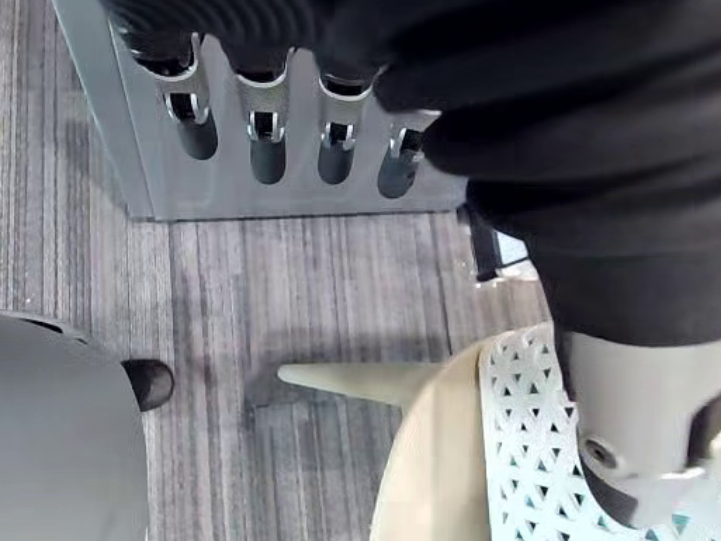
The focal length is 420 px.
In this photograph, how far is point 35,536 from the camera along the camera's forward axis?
0.119 meters

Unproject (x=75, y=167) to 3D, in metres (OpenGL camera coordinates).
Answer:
(-0.386, 0.139, -0.560)

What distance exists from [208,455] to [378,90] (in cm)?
57.5

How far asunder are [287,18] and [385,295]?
2.000 feet

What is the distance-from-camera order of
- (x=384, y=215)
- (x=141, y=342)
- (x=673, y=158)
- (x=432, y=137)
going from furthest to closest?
(x=384, y=215)
(x=141, y=342)
(x=432, y=137)
(x=673, y=158)

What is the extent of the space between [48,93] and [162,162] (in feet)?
0.969

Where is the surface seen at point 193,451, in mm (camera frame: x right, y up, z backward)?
(-212, -229, -532)

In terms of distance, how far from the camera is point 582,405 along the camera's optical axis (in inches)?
3.08

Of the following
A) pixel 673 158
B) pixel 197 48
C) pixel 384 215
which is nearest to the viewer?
pixel 673 158

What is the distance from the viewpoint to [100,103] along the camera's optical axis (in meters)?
0.332

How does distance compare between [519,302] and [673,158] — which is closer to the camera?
[673,158]

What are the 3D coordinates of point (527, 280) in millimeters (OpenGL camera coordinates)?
(295, -18, -763)

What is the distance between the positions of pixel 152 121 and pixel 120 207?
26.0 cm

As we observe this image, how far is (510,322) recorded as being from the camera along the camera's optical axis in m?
0.732

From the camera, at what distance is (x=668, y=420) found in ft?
0.225

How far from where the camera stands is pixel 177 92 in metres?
0.130

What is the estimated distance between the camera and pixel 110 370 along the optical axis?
0.648 feet

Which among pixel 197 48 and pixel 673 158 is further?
pixel 197 48

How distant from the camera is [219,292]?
584mm

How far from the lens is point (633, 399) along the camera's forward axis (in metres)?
0.069

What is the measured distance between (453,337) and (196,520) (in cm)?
43.7

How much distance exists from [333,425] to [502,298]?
0.357 metres

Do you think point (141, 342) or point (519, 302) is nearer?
point (141, 342)
